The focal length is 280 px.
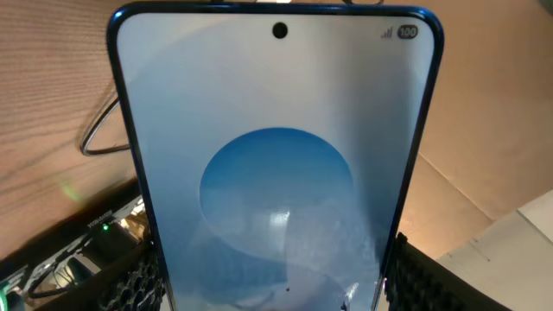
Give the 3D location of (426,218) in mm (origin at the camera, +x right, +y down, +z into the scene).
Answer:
(437, 187, 828)

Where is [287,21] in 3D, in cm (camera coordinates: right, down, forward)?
(0.2, -3.0, 6.3)

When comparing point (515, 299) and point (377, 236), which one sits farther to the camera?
point (515, 299)

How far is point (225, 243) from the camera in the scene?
8.7cm

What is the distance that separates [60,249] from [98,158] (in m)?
0.150

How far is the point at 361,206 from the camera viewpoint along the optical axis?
3.26 inches

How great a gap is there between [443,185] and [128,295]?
87.3cm

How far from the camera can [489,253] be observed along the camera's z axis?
8.309ft

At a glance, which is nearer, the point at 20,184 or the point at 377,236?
the point at 377,236

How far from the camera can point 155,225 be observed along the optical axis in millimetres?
83

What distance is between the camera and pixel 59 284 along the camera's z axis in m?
0.372

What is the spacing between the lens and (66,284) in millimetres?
379

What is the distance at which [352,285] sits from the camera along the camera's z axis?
95 millimetres

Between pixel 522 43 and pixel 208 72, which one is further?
pixel 522 43

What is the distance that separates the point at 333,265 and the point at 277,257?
0.019 meters

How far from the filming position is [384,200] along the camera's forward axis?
82 millimetres

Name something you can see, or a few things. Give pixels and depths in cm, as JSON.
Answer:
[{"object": "phone", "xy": [276, 155], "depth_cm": 7.6}]

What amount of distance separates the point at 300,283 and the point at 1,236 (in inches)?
13.43
